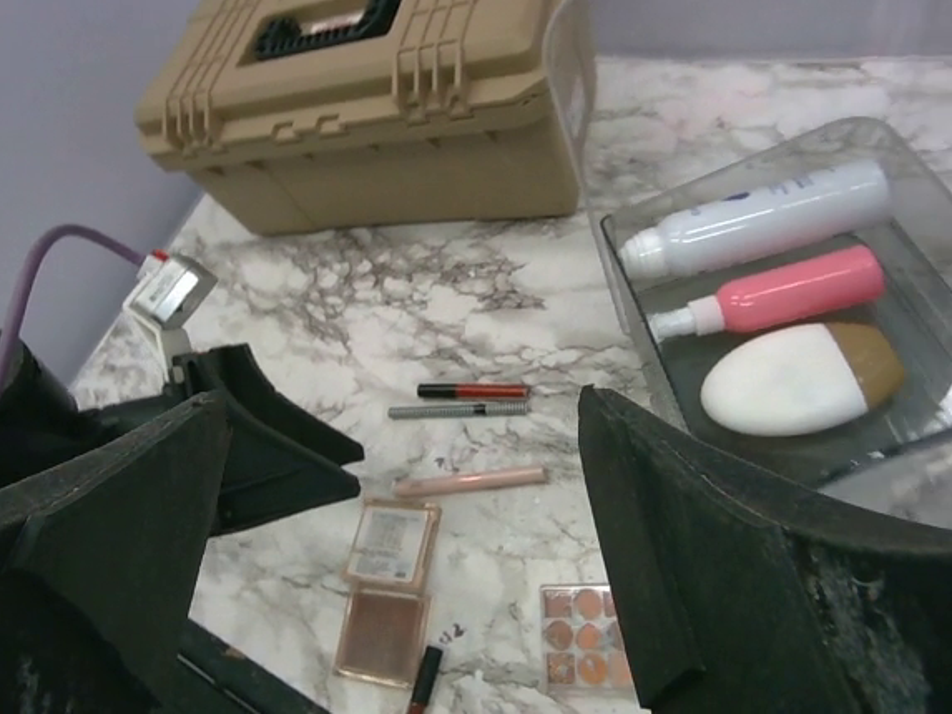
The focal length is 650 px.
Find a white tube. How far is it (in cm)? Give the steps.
Pixel: (799, 211)
Opposite edges: (746, 191), (764, 256)
Size in pixels = √((764 - 746)² + (256 - 191)²) = 67 px
True size ≈ 4.3 cm
Distance = focal length · true size / size in pixels = 650 · 4.3 / 67 = 41.7 cm
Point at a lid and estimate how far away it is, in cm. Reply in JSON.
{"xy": [416, 32], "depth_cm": 52.9}
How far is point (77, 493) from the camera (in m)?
0.09
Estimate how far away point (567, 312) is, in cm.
59.4
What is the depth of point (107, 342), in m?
0.83
